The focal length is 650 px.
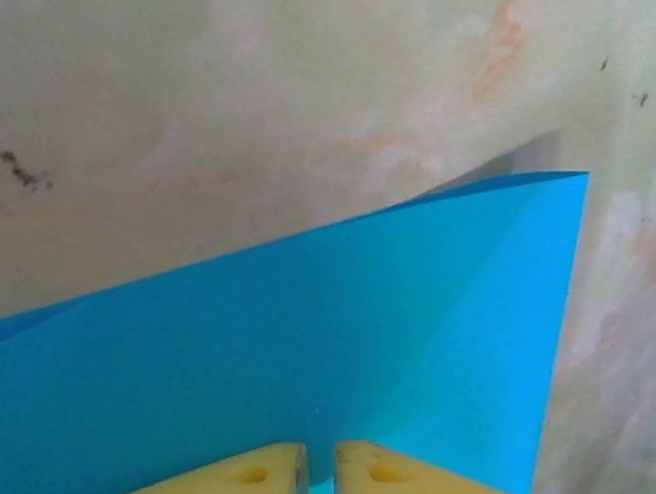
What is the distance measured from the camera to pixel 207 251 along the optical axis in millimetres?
72

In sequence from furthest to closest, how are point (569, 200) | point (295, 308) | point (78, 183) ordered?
point (569, 200)
point (295, 308)
point (78, 183)

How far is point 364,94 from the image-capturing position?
3.09 inches

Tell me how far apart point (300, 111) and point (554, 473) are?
11.7cm

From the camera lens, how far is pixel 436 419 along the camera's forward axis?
106mm

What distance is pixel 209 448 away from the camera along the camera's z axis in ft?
0.264

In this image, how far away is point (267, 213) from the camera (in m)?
0.076

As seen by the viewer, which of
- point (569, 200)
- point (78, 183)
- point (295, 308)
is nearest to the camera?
point (78, 183)

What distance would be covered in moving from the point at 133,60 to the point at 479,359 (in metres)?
0.073

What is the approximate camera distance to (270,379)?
8.3 centimetres

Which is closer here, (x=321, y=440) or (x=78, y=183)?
(x=78, y=183)

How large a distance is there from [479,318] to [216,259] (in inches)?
1.88

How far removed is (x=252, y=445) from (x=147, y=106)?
46 mm

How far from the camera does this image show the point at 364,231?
0.084 metres

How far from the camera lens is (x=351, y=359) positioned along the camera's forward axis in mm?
90

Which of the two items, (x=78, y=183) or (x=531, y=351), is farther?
(x=531, y=351)

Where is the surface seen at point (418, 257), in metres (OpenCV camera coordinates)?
(0.013, 0.001, 0.091)

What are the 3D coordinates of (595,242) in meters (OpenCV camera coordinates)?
(0.052, -0.001, 0.126)

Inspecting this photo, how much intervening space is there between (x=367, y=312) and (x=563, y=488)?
0.320ft

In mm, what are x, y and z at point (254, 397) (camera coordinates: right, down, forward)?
(-9, 19, 82)

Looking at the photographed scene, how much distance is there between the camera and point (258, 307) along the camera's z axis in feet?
0.256

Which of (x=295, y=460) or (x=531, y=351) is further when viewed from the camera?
(x=531, y=351)
